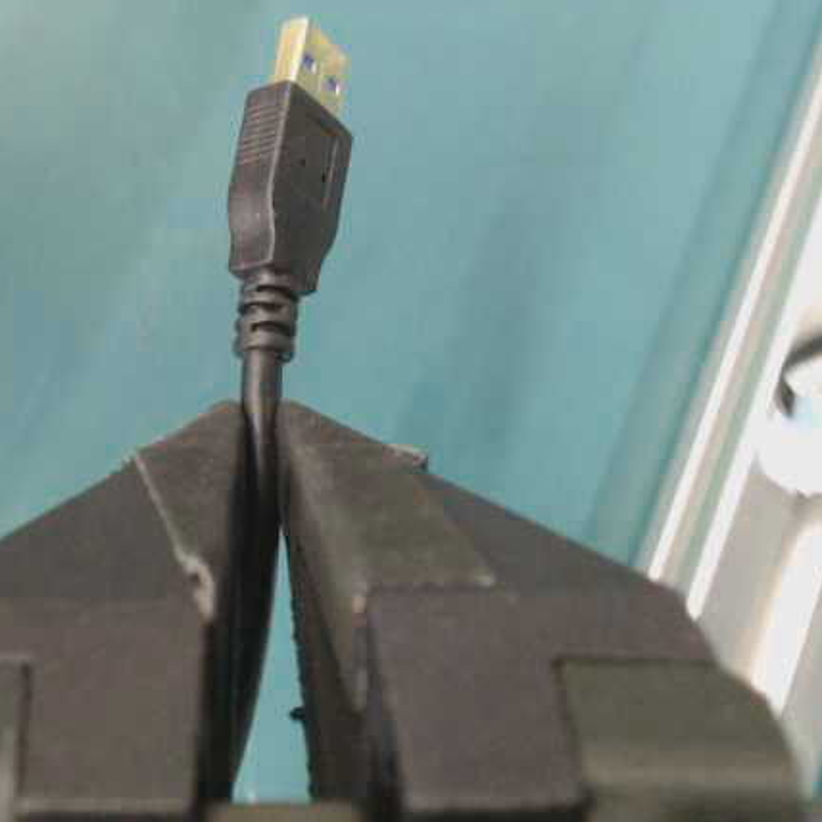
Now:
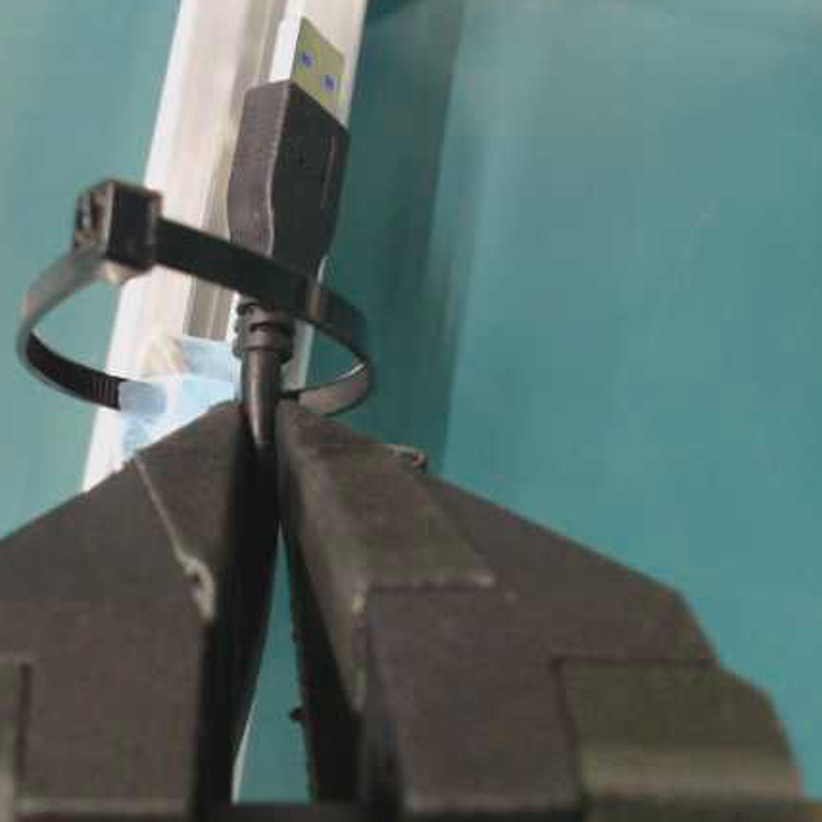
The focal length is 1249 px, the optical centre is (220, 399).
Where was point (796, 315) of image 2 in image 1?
out of view
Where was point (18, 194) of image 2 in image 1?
[641, 218]
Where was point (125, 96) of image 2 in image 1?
[739, 157]
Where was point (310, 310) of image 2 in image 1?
moved
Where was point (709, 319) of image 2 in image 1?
out of view
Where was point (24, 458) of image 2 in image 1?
[616, 437]
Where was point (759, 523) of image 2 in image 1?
out of view
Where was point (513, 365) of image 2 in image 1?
out of view
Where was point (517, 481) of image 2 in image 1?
out of view
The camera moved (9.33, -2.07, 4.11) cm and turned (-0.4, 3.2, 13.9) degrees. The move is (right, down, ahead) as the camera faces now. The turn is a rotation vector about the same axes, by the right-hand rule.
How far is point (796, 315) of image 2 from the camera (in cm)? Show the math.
In image 1: out of view, so can't triangulate
Depth by eye ≈ 22.0 cm
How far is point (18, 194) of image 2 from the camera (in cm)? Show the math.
In image 1: (641, 218)
Lens distortion: small
Corrected for the turn = (641, 218) rotated by (0.4, -3.2, -13.9) degrees = (510, 126)
Shift in x = 510 - 18 = 492 px
Pixels from centre = 510 - 220 = 290 px
Depth = (focal length · move right - pixels from centre · move ahead) / shift = (1249 · 9.33 - 290 · 4.11) / 492 = (11653.17 - 1191.9) / 492 = 10461.27 / 492 = 21.3 cm
